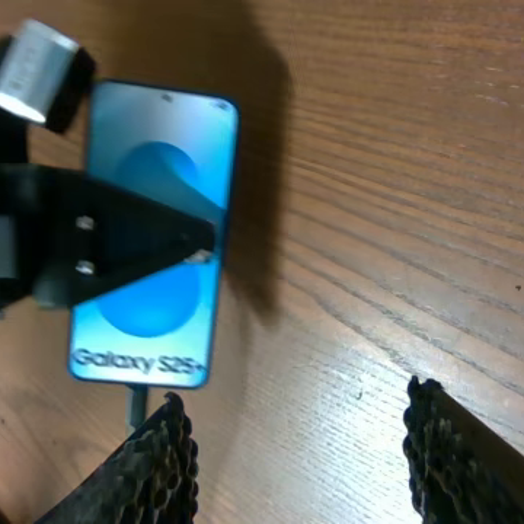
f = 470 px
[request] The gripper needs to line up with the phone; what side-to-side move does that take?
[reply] Should be 6 centimetres left.
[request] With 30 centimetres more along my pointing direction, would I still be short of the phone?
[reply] no
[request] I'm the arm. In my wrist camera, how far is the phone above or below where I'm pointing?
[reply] You need 3 centimetres up.
